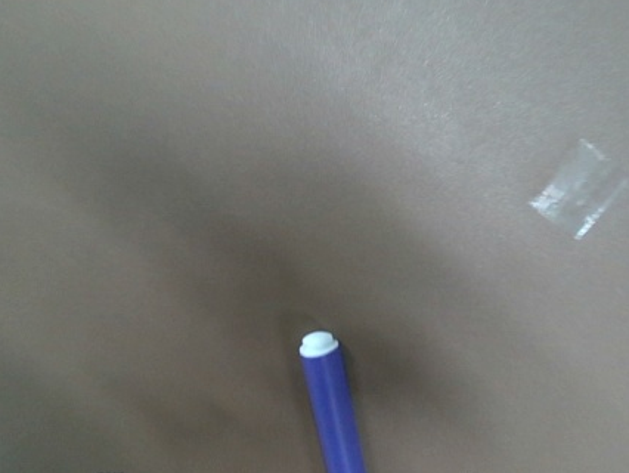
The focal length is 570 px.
(1) Give the depth of the pen at pixel (341,464) relative to the camera. No need to be exact.
Solution: The pen at pixel (341,464) is at a depth of 23 centimeters.
(2) Checking: how far is point (359,121) from my camera right now? No need to be exact.
Solution: The z-distance from the camera to point (359,121) is 21 centimeters.
(3) how far between point (431,333) and the pen at pixel (341,464)
No need to be exact.
Solution: The pen at pixel (341,464) lies at a distance from point (431,333) of about 7 centimeters.
(4) How much distance separates the camera from point (39,3)? No need to be exact.
Solution: In camera coordinates, point (39,3) has a depth of 21 centimeters.
(5) Tell me how far into the scene point (118,33) sits, measured from the camera. No need to be exact.
Solution: Looking through the camera, point (118,33) is about 21 centimeters away.
(6) How far away does point (288,365) sit from the point where this was shot? No need to be exact.
Solution: Looking through the camera, point (288,365) is about 23 centimeters away.
